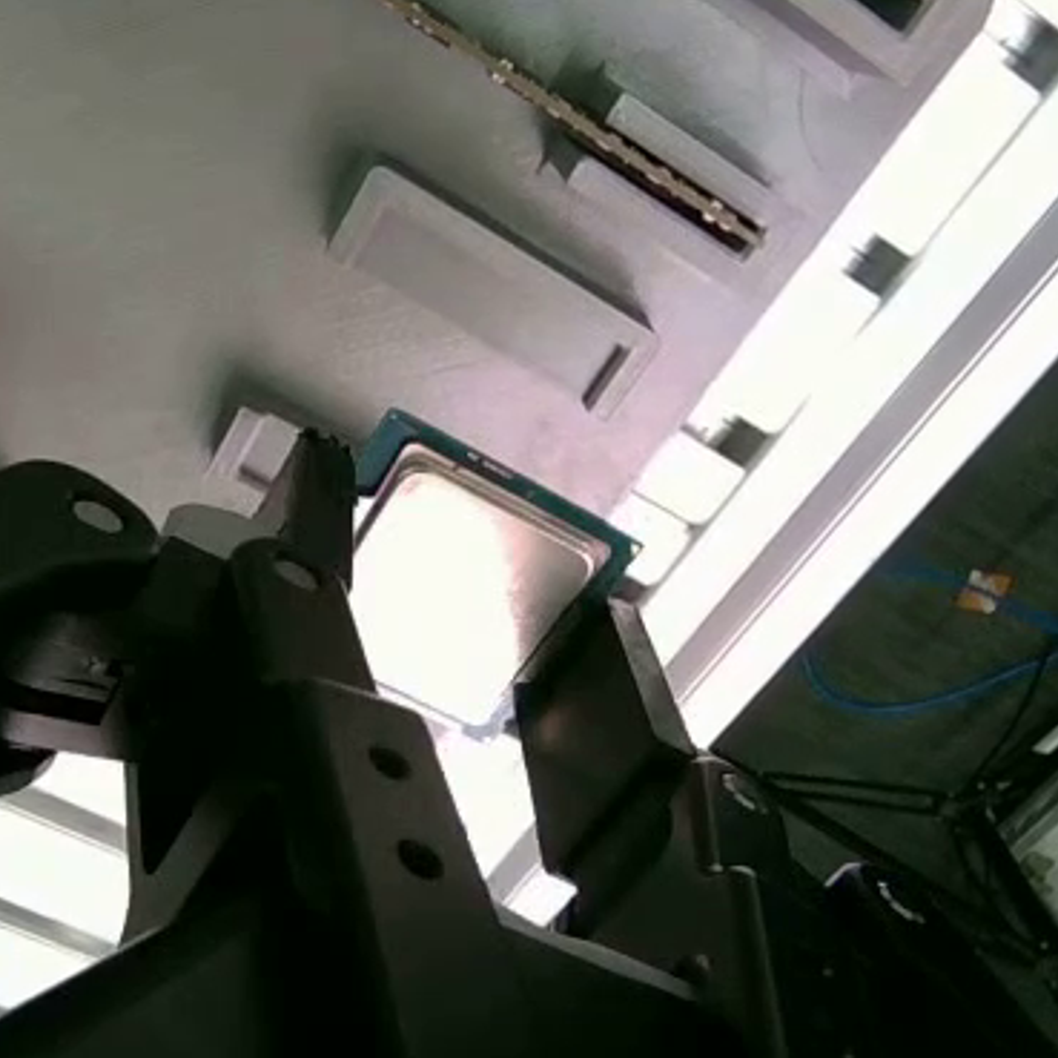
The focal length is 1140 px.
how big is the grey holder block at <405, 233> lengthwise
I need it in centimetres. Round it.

6 cm

